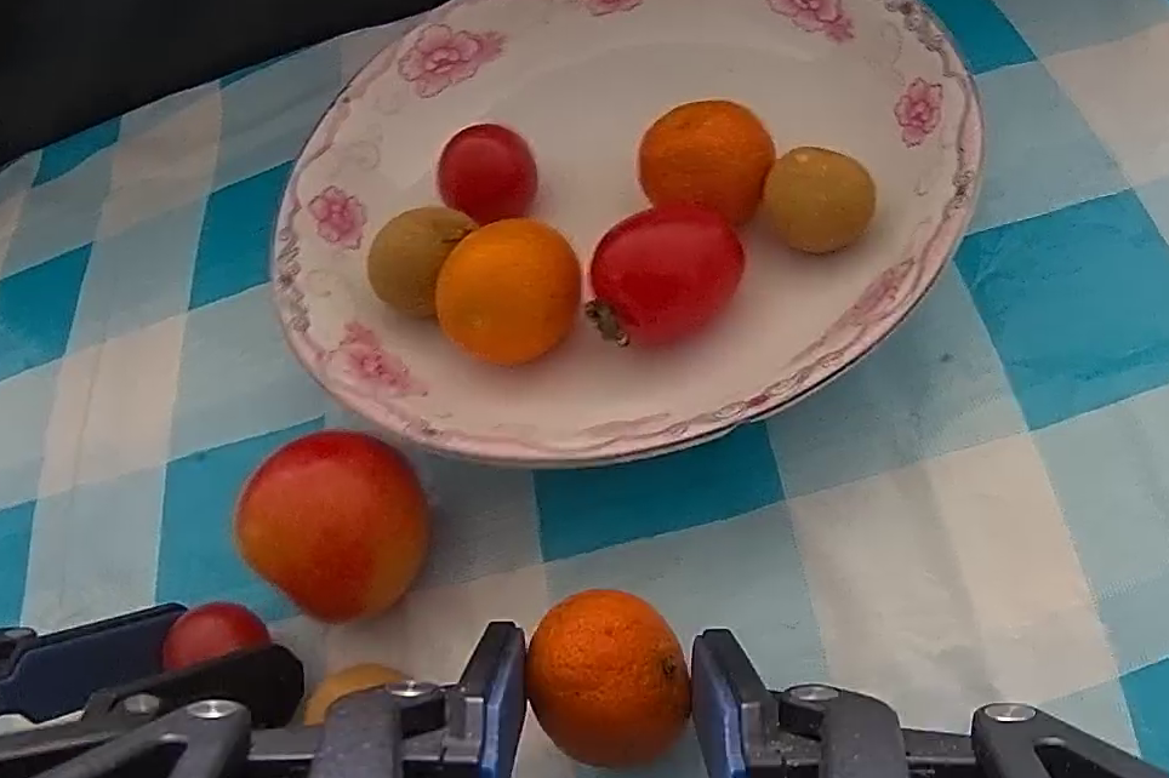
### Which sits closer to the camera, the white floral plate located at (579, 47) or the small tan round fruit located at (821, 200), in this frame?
The small tan round fruit

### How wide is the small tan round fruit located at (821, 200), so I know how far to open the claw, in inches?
About 1.0 in

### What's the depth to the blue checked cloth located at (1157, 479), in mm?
About 165 mm

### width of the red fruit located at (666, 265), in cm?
About 3.3 cm

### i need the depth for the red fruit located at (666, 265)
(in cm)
About 18.9 cm

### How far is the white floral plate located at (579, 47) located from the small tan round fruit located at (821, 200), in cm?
About 11.1 cm

